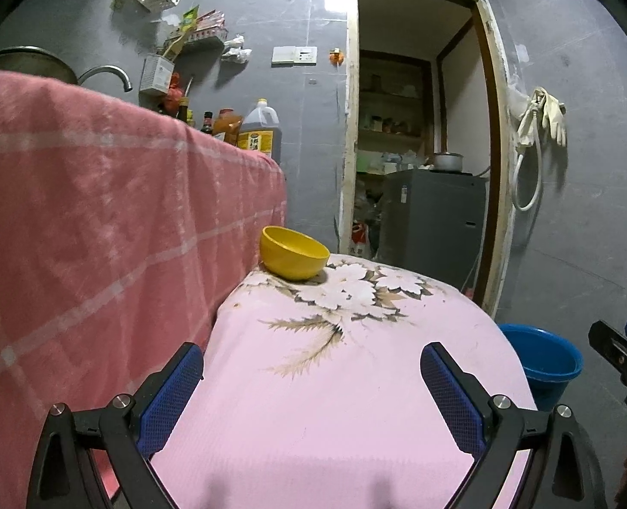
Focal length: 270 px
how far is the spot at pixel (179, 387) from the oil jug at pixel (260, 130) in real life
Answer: about 80.7 cm
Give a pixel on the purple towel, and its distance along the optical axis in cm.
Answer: not visible
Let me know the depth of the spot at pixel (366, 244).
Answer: about 190.6 cm
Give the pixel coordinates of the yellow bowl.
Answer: (293, 254)
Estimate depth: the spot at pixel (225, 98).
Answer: about 86.5 cm
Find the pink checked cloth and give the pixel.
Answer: (92, 220)
